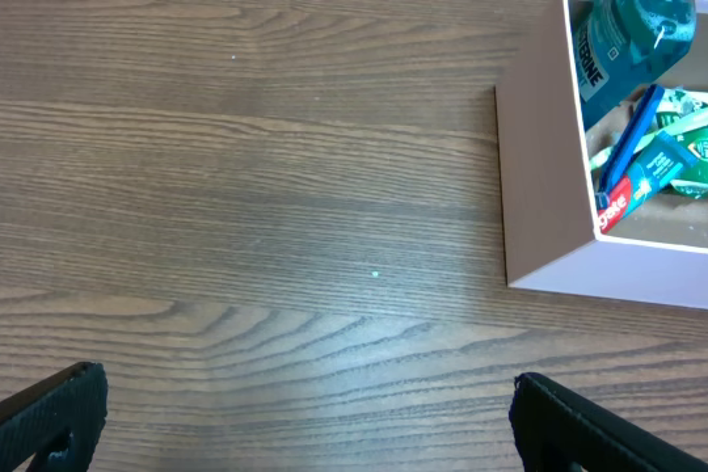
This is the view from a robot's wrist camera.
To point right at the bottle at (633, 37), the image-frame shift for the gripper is up.
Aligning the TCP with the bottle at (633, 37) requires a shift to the right.
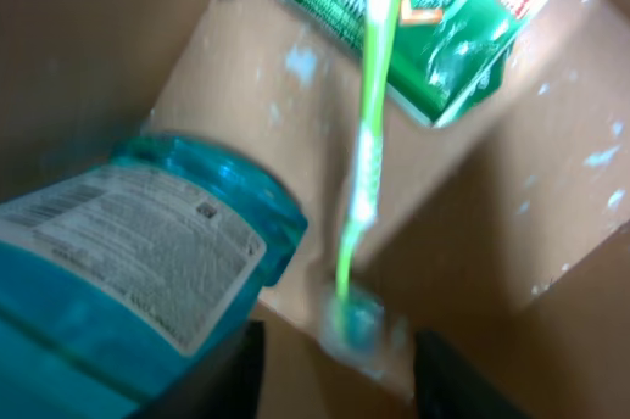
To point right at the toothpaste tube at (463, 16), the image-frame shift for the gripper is up.
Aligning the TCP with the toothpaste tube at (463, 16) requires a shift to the right.
